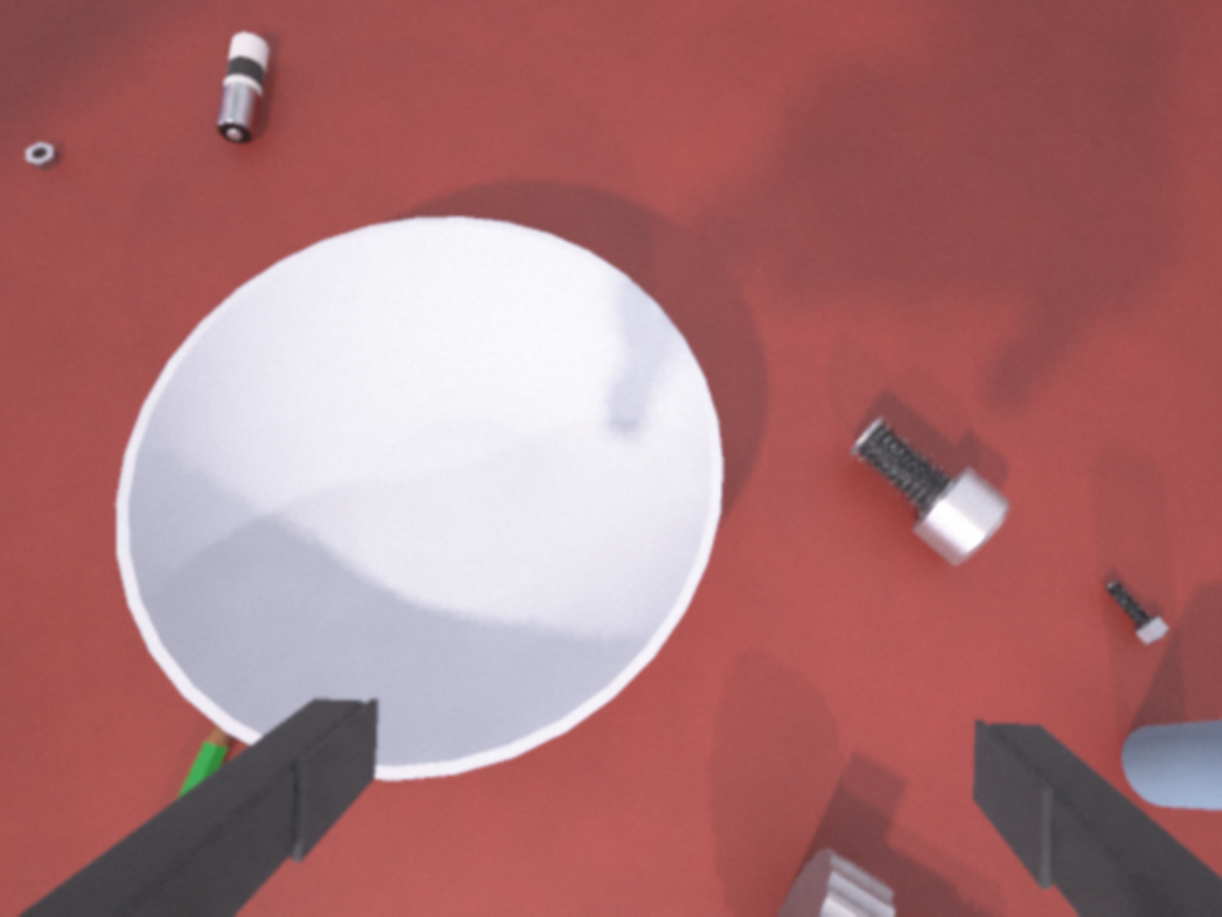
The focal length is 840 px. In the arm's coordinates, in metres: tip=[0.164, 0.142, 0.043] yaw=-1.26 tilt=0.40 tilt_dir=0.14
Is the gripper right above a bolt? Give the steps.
Bolt: at (945, 502)
Where the gripper would land: (645, 759)
Error right in the image ≈ 0.099 m
Error up in the image ≈ 0.085 m
Image right, in the arm's axes = (cos(yaw), sin(yaw)) = (cos(-1.26), sin(-1.26)) = (0.306, -0.952)
Image up, in the arm's axes = (-sin(yaw), cos(yaw)) = (0.952, 0.306)
Move = error right * image right + error up * image up = 0.099 * (0.306, -0.952) + 0.085 * (0.952, 0.306) = (0.111, -0.068) m
New position = tip + move = (0.164, 0.142) + (0.111, -0.068) = (0.275, 0.074) m
Distance to move = sqrt(0.111^2 + (-0.068)^2) = 0.130 m
Lined up (within 0.02 m)? 0.130 >= 0.02, so no
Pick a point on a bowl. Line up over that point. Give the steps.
Bowl: at (421, 491)
Where the gripper would land: (645, 759)
Error right in the image ≈ -0.086 m
Error up in the image ≈ 0.086 m
Image right, in the arm's axes = (cos(yaw), sin(yaw)) = (cos(-1.26), sin(-1.26)) = (0.306, -0.952)
Image up, in the arm's axes = (-sin(yaw), cos(yaw)) = (0.952, 0.306)
Move = error right * image right + error up * image up = -0.086 * (0.306, -0.952) + 0.086 * (0.952, 0.306) = (0.056, 0.108) m
New position = tip + move = (0.164, 0.142) + (0.056, 0.108) = (0.220, 0.250) m
Distance to move = sqrt(0.056^2 + 0.108^2) = 0.122 m
Lined up before moving (within 0.02 m)? 0.122 >= 0.02, so no
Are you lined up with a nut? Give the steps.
Nut: at (39, 161)
Where the gripper would land: (645, 759)
Error right in the image ≈ -0.261 m
Error up in the image ≈ 0.218 m
Image right, in the arm's axes = (cos(yaw), sin(yaw)) = (cos(-1.26), sin(-1.26)) = (0.306, -0.952)
Image up, in the arm's axes = (-sin(yaw), cos(yaw)) = (0.952, 0.306)
Move = error right * image right + error up * image up = -0.261 * (0.306, -0.952) + 0.218 * (0.952, 0.306) = (0.128, 0.315) m
New position = tip + move = (0.164, 0.142) + (0.128, 0.315) = (0.292, 0.457) m
Distance to move = sqrt(0.128^2 + 0.315^2) = 0.340 m
Lined up (within 0.02 m)? 0.340 >= 0.02, so no
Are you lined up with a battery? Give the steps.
Battery: at (242, 88)
Where the gripper would land: (645, 759)
Error right in the image ≈ -0.185 m
Error up in the image ≈ 0.258 m
Image right, in the arm's axes = (cos(yaw), sin(yaw)) = (cos(-1.26), sin(-1.26)) = (0.306, -0.952)
Image up, in the arm's axes = (-sin(yaw), cos(yaw)) = (0.952, 0.306)
Move = error right * image right + error up * image up = -0.185 * (0.306, -0.952) + 0.258 * (0.952, 0.306) = (0.189, 0.255) m
New position = tip + move = (0.164, 0.142) + (0.189, 0.255) = (0.353, 0.397) m
Distance to move = sqrt(0.189^2 + 0.255^2) = 0.317 m
Lined up (within 0.02 m)? 0.317 >= 0.02, so no
